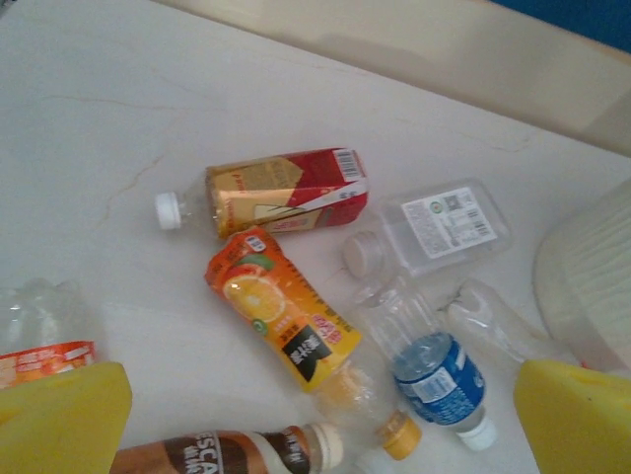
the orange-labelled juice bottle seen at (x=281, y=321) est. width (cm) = 5.4
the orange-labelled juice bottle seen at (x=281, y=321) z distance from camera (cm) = 28.3
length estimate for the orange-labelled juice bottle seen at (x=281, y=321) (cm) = 20.3
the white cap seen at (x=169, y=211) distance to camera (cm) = 31.1
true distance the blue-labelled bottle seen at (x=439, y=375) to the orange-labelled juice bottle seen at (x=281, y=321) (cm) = 12.4
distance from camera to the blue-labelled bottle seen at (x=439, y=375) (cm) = 28.8
